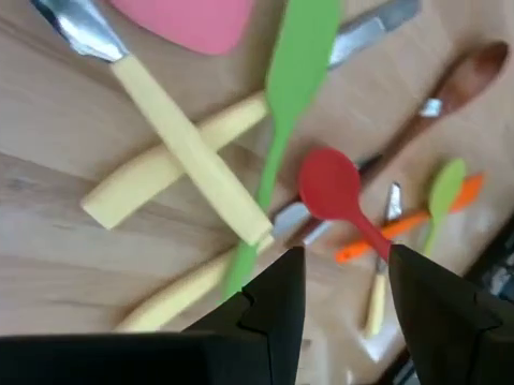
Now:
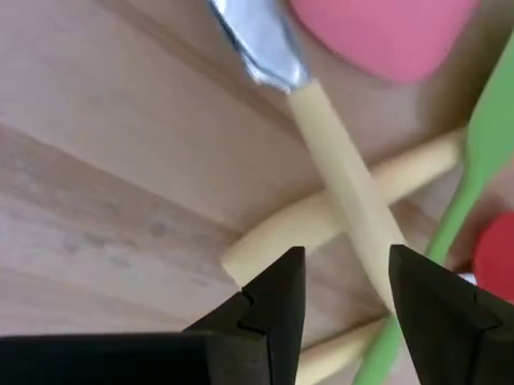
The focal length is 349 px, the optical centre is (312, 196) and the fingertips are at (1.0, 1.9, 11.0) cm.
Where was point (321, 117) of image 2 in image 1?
[142, 80]
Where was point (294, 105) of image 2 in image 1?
[118, 74]
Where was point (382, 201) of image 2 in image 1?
[212, 149]
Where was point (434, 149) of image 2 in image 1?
[249, 104]
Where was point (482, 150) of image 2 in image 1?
[281, 106]
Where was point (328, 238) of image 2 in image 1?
[173, 181]
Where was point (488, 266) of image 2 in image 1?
[310, 193]
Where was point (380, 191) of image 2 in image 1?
[208, 141]
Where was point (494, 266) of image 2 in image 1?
[315, 193]
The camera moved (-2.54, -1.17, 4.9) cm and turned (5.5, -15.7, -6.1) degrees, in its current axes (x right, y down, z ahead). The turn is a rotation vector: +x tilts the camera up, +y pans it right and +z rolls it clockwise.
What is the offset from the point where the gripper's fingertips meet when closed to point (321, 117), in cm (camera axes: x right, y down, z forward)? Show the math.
Same point in image 1: (142, 80)
Lens distortion: small
Corrected for the turn = (142, 80) rotated by (-5.5, 15.7, 6.1) degrees = (261, 113)
Disparity in x = 261 - 321 = -60 px
Pixels from centre = 261 - 312 = -51 px
Depth = (focal length * move right - pixels from centre * move ahead) / disparity = (349 * (-2.54) - (-51) * 4.9) / (-60) = (-886.46 - (-249.9)) / (-60) = -636.56 / (-60) = 10.6 cm
Right of the camera = (x - centre x) * depth / focal length = (321 - 312) * 10.6 / 349 = 0.3 cm
Down from the camera = (y - centre y) * depth / focal length = (117 - 196) * 10.6 / 349 = -2.4 cm
Offset = (right, down, depth) - fingertips = (0.3, -2.4, 10.6) - (1.0, 1.9, 11.0) = (-0.7, -4.3, -0.4) cm
Is that point where the fingertips would close? no
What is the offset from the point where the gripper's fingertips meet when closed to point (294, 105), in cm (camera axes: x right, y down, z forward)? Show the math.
Same point in image 1: (118, 74)
Lens distortion: small
Corrected for the turn = (118, 74) rotated by (-5.5, 15.7, 6.1) degrees = (243, 108)
Disparity in x = 243 - 294 = -51 px
Pixels from centre = 243 - 312 = -69 px
Depth = (focal length * move right - pixels from centre * move ahead) / disparity = (349 * (-2.54) - (-69) * 4.9) / (-51) = (-886.46 - (-338.1)) / (-51) = -548.36 / (-51) = 10.8 cm
Right of the camera = (x - centre x) * depth / focal length = (294 - 312) * 10.8 / 349 = -0.6 cm
Down from the camera = (y - centre y) * depth / focal length = (105 - 196) * 10.8 / 349 = -2.8 cm
Offset = (right, down, depth) - fingertips = (-0.6, -2.8, 10.8) - (1.0, 1.9, 11.0) = (-1.6, -4.7, -0.2) cm
Is that point where the fingertips would close? no
